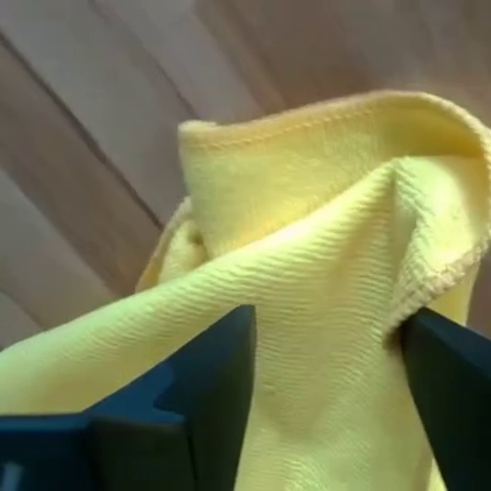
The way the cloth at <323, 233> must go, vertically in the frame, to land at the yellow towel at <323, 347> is down.
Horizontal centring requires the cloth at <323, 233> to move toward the left.
